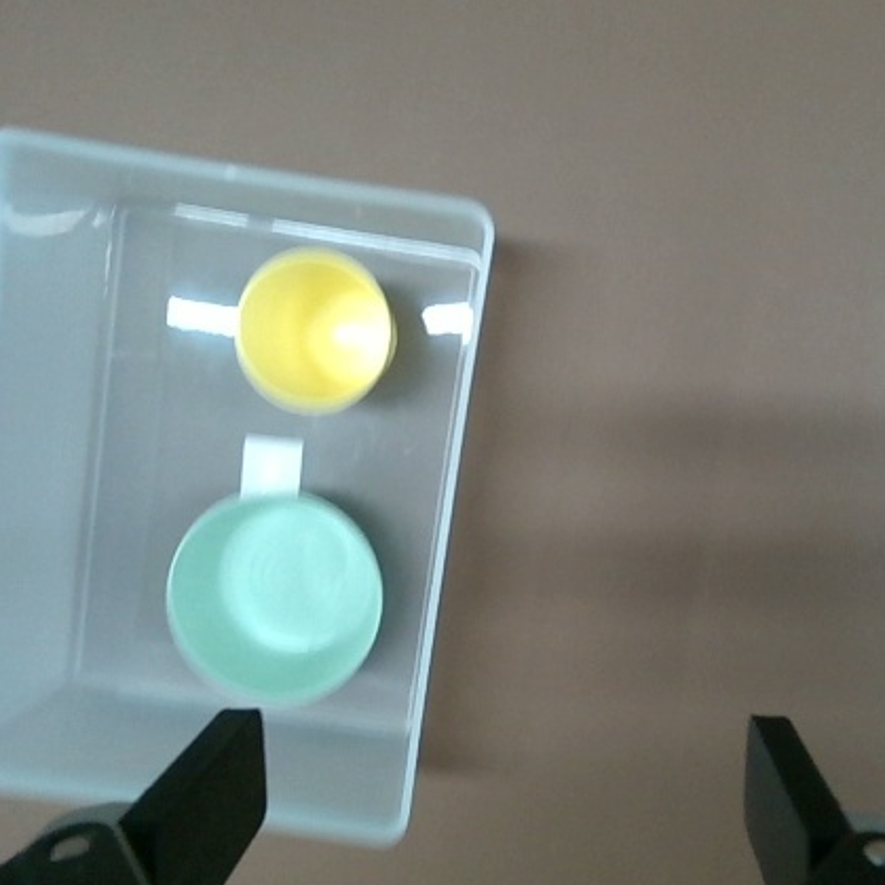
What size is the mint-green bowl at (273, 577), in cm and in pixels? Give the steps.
Physical span ≈ 12.0 cm
Edge pixels: (167, 599), (381, 599)
Span in the image = 381 − 167 = 214 px
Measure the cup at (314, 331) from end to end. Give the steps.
Physical span ≈ 8.8 cm
Edge pixels: (314, 248), (314, 412)
Span in the image = 412 − 248 = 164 px
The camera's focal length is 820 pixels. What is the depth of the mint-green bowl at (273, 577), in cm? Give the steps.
Depth = focal length × physical span ÷ span in the image = 820 × 12.0 ÷ 214 = 46.0 cm
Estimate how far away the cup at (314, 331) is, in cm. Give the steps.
Depth = focal length × physical span ÷ span in the image = 820 × 8.8 ÷ 164 = 44.0 cm
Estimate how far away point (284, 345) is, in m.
0.448
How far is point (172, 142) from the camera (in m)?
0.478
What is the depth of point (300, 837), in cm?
51.9
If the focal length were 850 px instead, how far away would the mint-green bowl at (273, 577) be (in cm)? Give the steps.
Depth = focal length × physical span ÷ span in the image = 850 × 12.0 ÷ 214 = 47.7 cm
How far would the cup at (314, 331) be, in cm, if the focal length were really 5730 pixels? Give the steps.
Depth = focal length × physical span ÷ span in the image = 5730 × 8.8 ÷ 164 = 307.5 cm
